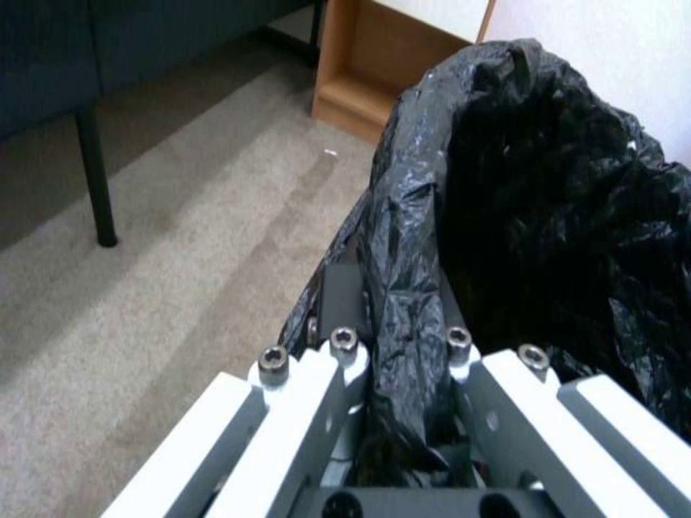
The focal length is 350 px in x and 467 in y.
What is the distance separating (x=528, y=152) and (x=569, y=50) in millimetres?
1216

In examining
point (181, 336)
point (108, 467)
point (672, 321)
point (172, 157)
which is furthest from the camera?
point (172, 157)

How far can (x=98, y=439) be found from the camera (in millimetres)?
393

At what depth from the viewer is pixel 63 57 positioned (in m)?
0.39

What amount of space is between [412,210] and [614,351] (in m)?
0.19

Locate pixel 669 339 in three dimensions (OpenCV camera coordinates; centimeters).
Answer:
(18.2, 3.5, 19.5)

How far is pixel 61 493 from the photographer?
1.164 feet

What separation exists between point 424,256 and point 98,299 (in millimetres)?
555

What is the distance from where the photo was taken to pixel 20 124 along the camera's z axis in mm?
369

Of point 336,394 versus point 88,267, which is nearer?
point 336,394

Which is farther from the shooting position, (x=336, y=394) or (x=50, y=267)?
(x=50, y=267)

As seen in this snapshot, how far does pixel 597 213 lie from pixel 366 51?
3.751 ft

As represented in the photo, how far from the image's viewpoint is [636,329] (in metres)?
0.20

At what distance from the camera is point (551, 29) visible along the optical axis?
1.11 meters

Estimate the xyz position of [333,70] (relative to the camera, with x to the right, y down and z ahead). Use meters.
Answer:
(-0.036, -0.428, 1.075)

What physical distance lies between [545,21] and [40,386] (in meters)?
1.40

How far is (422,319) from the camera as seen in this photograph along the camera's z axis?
9.1 cm

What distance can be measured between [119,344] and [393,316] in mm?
499

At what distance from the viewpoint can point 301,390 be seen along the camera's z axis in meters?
0.08

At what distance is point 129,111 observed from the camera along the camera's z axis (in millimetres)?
829

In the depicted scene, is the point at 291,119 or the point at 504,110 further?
the point at 291,119

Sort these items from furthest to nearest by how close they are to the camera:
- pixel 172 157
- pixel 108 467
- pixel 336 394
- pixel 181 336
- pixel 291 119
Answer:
pixel 291 119
pixel 172 157
pixel 181 336
pixel 108 467
pixel 336 394

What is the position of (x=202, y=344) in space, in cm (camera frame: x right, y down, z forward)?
(-20.3, 9.4, 49.9)
